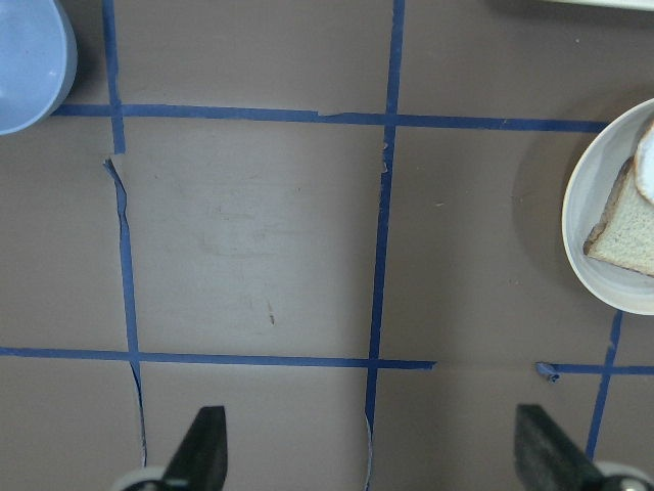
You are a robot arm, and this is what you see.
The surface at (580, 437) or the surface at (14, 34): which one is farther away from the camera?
surface at (580, 437)
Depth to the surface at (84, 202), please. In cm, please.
43.4
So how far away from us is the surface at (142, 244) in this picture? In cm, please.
44.5
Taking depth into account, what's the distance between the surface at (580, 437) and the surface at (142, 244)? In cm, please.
49.3
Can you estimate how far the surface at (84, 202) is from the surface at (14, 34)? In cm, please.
14.7
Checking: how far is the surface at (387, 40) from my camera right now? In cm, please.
40.1
